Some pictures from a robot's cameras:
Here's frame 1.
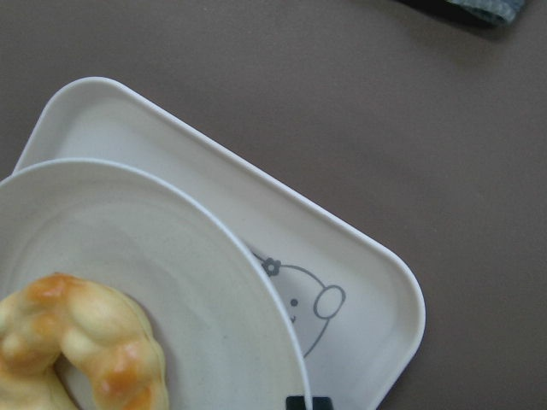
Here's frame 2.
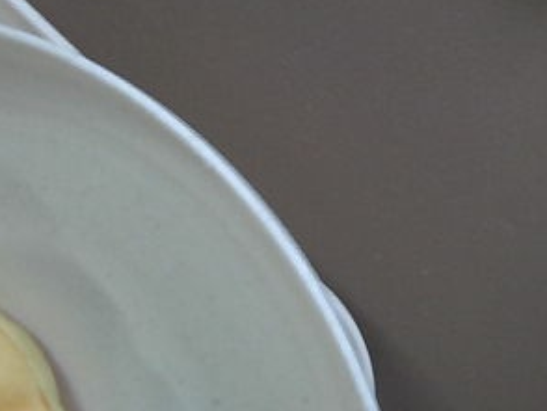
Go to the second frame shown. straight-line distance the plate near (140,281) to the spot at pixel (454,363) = 9 cm
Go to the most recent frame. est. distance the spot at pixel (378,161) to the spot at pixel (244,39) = 5 cm
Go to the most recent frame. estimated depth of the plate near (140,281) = 19 cm
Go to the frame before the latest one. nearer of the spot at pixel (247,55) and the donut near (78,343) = The donut near (78,343)
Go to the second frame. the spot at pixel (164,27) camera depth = 23 cm
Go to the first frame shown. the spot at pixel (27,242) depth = 20 cm
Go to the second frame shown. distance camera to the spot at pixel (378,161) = 23 cm
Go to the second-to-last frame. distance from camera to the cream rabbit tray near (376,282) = 19 cm
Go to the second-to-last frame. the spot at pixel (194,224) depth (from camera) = 17 cm
